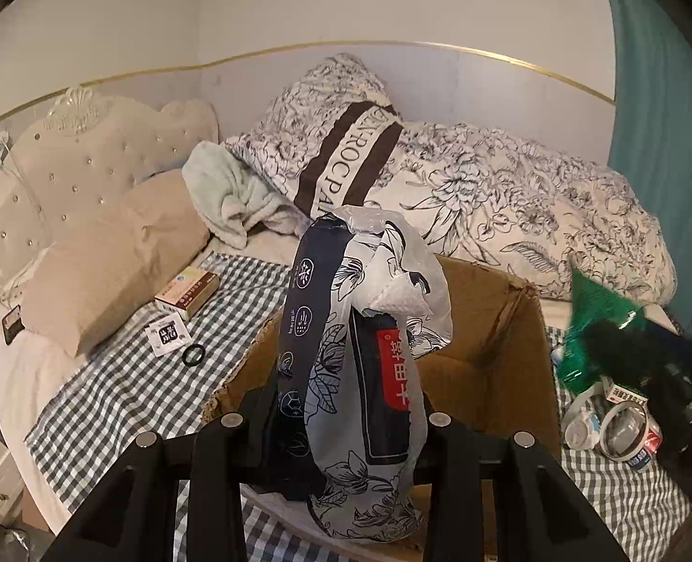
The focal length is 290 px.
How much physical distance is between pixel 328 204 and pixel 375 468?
1.622 ft

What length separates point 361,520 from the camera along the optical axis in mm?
64

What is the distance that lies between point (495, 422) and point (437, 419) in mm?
250

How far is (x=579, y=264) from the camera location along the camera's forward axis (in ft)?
1.475

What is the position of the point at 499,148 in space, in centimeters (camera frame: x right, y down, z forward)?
(37.3, -32.2, 58.4)

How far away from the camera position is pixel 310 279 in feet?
0.295

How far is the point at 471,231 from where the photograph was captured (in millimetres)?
481

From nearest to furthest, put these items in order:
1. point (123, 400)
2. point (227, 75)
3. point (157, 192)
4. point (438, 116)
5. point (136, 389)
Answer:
point (123, 400), point (136, 389), point (157, 192), point (438, 116), point (227, 75)

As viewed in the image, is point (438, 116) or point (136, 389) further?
point (438, 116)

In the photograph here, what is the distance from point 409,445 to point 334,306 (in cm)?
4.5

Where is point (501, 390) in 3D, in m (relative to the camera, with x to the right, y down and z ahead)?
(0.176, 0.120, 0.277)

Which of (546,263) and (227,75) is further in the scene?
(227,75)

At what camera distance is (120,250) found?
16.46 inches

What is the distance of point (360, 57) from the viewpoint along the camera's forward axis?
99.0 centimetres

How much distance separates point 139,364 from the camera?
33.5 centimetres

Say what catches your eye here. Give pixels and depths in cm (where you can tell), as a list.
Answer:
- checked bedsheet (123, 393): 28.5 cm
- white sachet (168, 334): 38.6 cm
- tape roll (627, 429)
- black ring (193, 356)
- cardboard box (497, 346): 32.9 cm
- small carton (187, 292): 44.2 cm

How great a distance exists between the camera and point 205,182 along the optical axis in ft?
1.950

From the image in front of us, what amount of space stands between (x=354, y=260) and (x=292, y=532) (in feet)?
0.877
